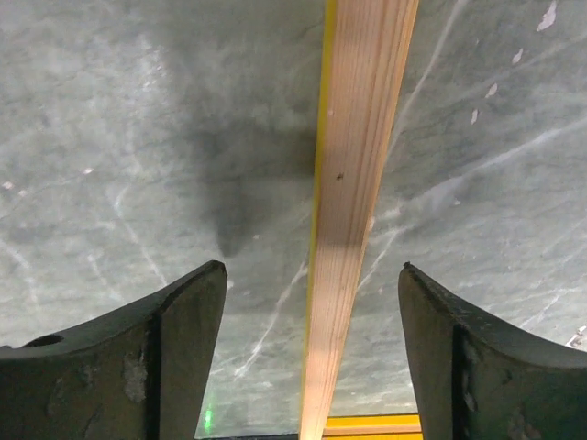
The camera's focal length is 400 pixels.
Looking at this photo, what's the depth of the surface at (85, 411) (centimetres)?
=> 6.7 centimetres.
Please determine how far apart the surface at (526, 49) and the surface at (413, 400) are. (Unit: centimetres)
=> 25.2 centimetres.
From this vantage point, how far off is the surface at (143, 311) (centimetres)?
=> 9.7 centimetres.
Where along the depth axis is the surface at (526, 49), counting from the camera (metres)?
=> 0.100 metres.
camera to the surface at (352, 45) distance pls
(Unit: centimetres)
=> 9.4 centimetres.
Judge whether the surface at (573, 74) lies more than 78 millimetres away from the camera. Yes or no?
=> Yes.
